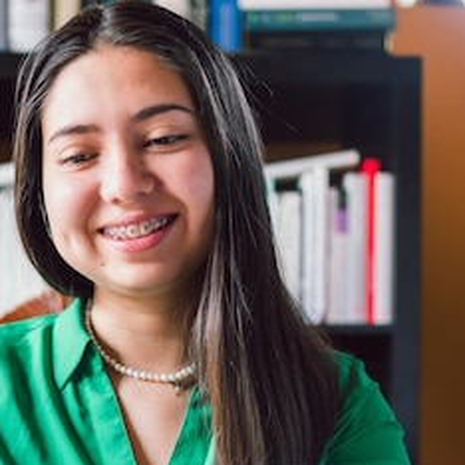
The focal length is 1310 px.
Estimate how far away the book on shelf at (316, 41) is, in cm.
238.3
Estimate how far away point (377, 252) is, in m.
2.373
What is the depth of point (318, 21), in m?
2.379
